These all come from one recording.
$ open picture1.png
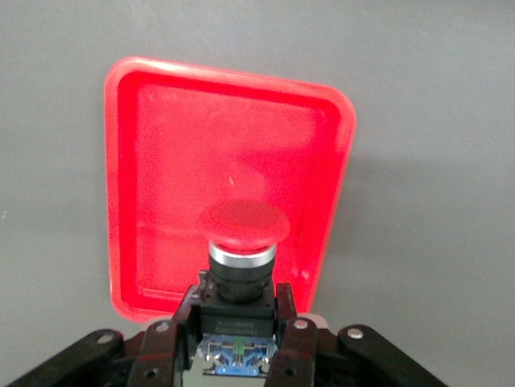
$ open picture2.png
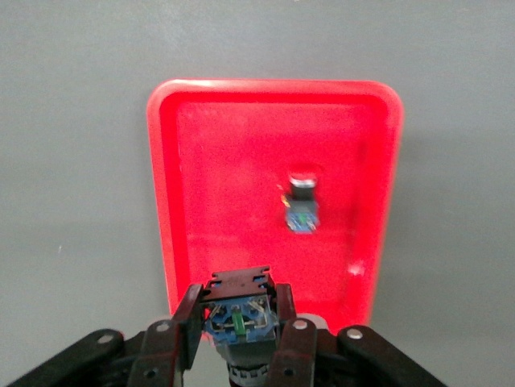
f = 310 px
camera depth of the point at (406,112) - 34.6 cm
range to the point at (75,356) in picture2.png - 10.0 cm
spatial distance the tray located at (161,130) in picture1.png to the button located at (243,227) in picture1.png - 26.8 cm
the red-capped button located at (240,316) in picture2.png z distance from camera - 13.9 cm
